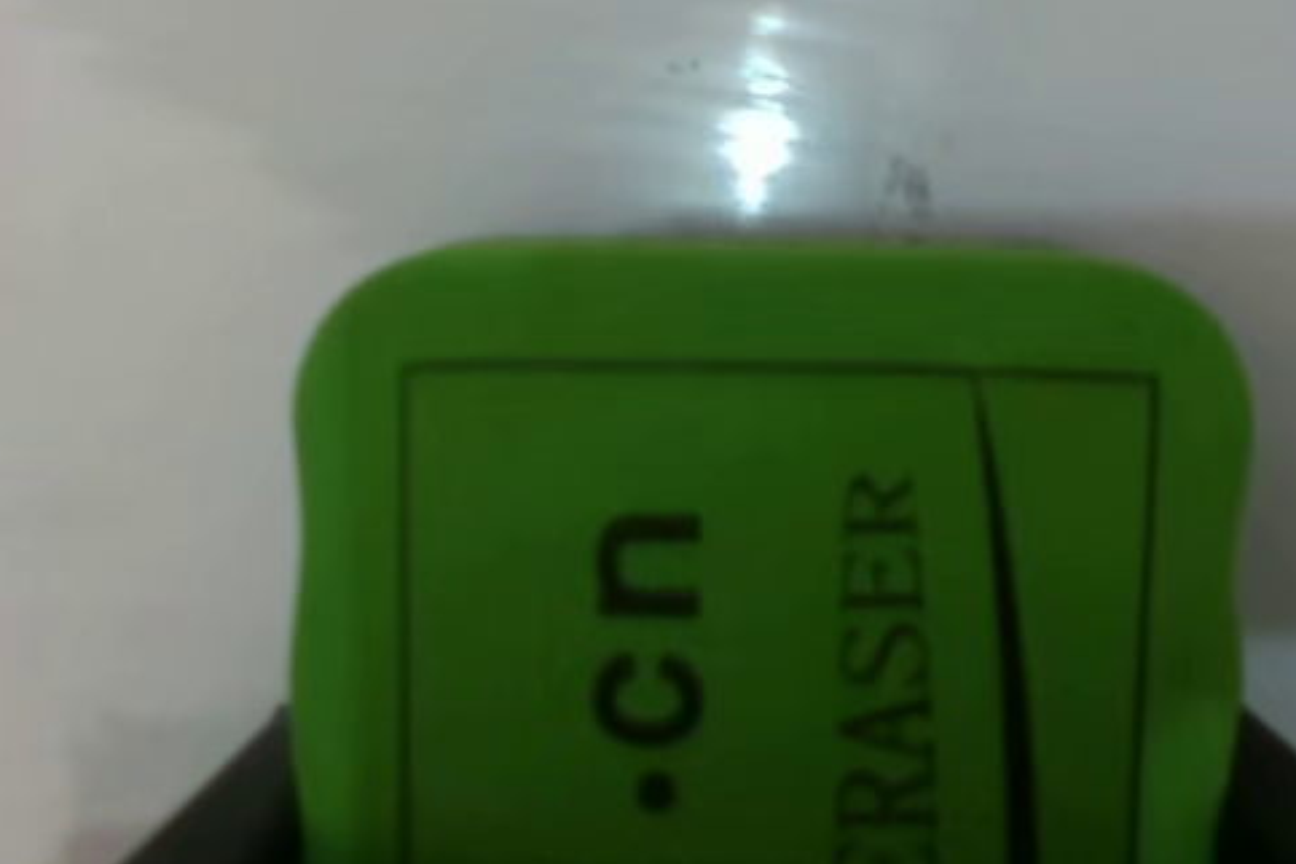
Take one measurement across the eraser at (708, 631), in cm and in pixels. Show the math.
True size ≈ 5.4 cm
Endpoints: (293, 631), (1235, 631)
Size in pixels = 1235 − 293 = 942 px
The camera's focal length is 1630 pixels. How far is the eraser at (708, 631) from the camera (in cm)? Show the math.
Depth = focal length × true size ÷ size in pixels = 1630 × 5.4 ÷ 942 = 9.3 cm
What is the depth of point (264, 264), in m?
0.120
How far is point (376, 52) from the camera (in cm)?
11.6
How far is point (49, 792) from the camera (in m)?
0.130
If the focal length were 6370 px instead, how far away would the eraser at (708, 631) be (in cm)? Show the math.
Depth = focal length × true size ÷ size in pixels = 6370 × 5.4 ÷ 942 = 36.5 cm
